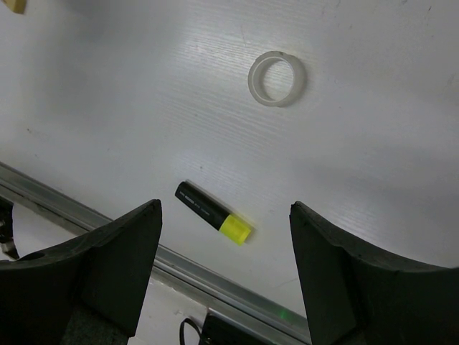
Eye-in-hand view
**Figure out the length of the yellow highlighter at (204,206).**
Approximately 0.104 m.

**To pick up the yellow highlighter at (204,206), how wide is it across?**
Approximately 0.027 m.

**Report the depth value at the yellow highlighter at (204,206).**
Approximately 0.341 m.

